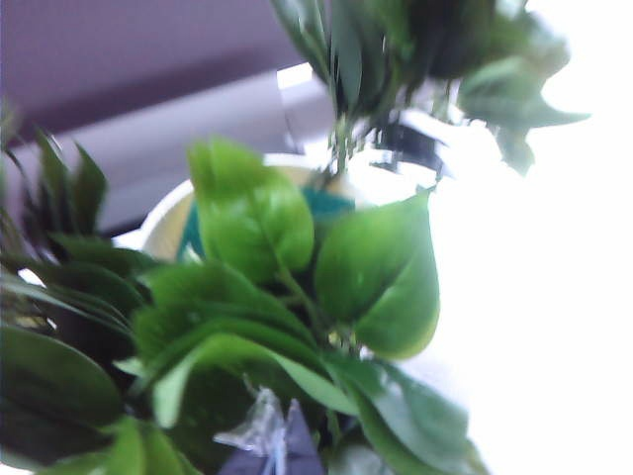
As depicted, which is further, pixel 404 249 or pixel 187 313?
pixel 404 249

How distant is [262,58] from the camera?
1.595 ft

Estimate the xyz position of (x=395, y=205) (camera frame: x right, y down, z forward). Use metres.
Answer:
(0.024, -0.011, 0.153)

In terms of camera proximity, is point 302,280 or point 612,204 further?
point 612,204

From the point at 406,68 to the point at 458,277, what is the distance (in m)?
0.228

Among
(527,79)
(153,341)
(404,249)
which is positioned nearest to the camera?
(153,341)

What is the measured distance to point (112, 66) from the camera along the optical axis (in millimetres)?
431

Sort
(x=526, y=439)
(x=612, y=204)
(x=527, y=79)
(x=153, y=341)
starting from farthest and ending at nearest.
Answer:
1. (x=612, y=204)
2. (x=526, y=439)
3. (x=527, y=79)
4. (x=153, y=341)

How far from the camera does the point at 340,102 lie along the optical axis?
253 millimetres

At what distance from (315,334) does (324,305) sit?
1.7 cm

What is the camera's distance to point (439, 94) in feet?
0.775

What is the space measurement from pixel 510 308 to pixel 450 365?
0.248ft

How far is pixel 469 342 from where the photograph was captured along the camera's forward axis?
370 millimetres

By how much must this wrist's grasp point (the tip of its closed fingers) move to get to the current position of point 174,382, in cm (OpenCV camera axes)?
(-2.6, -0.4, 1.1)

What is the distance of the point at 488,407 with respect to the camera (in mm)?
342

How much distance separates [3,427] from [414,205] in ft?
0.485

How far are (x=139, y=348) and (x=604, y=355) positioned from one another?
0.369 meters

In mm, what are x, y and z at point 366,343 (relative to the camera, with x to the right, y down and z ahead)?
(15, 37, 160)

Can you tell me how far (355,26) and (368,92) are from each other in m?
0.034

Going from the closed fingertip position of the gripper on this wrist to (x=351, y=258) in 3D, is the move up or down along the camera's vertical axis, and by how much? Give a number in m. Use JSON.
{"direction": "up", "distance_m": 0.031}

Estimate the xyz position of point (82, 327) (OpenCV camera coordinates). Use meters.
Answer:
(-0.082, 0.030, 0.154)

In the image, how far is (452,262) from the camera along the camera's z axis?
413 mm

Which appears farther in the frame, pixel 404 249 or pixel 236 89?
pixel 236 89

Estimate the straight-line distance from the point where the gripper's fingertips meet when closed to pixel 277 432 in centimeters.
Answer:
0.5

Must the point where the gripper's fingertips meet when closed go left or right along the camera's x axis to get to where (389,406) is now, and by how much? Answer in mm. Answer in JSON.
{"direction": "right", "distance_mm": 28}

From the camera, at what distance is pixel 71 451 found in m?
0.140

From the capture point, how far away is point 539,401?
343 mm
